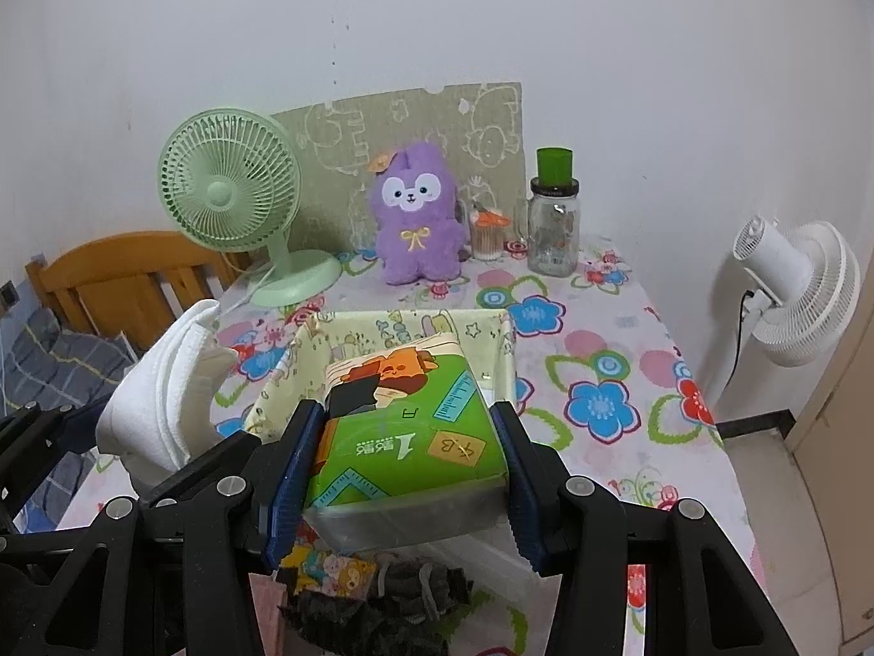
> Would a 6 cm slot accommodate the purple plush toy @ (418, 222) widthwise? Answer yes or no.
no
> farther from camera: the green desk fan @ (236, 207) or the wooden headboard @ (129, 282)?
the wooden headboard
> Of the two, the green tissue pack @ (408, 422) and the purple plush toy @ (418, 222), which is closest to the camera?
the green tissue pack
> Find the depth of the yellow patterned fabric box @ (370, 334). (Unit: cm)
roughly 37.9 cm
